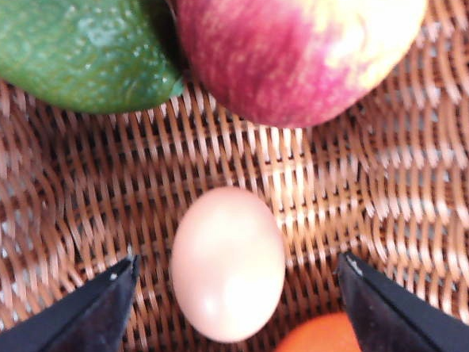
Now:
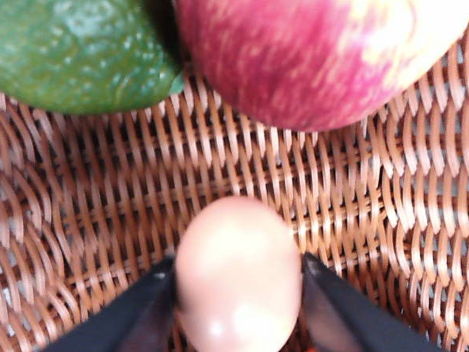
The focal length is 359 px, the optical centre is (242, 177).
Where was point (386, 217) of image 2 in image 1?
[364, 209]
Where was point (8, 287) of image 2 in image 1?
[26, 268]
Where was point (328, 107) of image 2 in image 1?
[302, 104]
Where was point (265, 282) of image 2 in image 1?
[254, 259]
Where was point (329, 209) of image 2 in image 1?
[314, 202]
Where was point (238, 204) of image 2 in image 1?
[228, 193]
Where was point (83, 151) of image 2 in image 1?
[93, 148]
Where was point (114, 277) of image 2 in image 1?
hidden
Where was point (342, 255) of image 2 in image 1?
[326, 243]
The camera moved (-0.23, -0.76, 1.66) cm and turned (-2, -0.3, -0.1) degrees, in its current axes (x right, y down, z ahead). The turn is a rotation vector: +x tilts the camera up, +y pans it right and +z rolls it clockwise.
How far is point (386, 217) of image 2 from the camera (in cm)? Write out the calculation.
Same point in image 1: (364, 209)
Lens distortion: small
Corrected for the turn = (364, 209) rotated by (2, 0.3, 0.1) degrees = (366, 197)
Shift in x = 366 − 386 = -20 px
Pixels from centre = 366 − 242 = 124 px
Depth = (focal length × move right − pixels from centre × move ahead) / shift = (359 × (-0.23) − 124 × 1.66) / (-20) = (-82.57 − 205.84) / (-20) = -288.41 / (-20) = 14.4 cm
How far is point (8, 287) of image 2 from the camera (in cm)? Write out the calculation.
Same point in image 1: (26, 268)
Lens distortion: small
Corrected for the turn = (26, 268) rotated by (2, 0.3, 0.1) degrees = (30, 254)
Shift in y = 254 − 287 = -33 px
Pixels from centre = 254 − 177 = 77 px
Depth = (focal length × move down − pixels from centre × move ahead) / shift = (359 × (-0.76) − 77 × 1.66) / (-33) = (-272.84 − 127.82) / (-33) = -400.66 / (-33) = 12.1 cm
